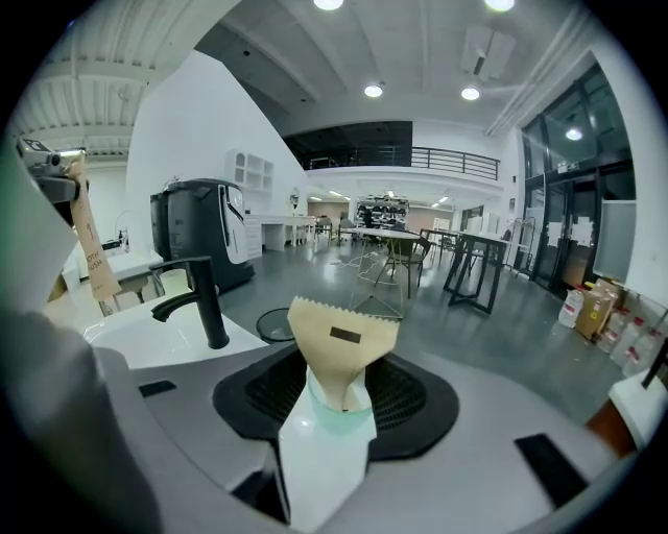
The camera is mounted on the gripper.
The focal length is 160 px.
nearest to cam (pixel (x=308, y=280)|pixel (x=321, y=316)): Pixel (x=321, y=316).
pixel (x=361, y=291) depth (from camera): 1.69 metres.
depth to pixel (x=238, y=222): 1.41 metres.
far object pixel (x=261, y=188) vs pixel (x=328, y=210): Pixel (x=328, y=210).
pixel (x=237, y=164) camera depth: 2.18 metres.
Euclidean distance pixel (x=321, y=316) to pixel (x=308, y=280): 1.87 metres.
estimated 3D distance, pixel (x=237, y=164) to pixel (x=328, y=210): 7.10 metres.
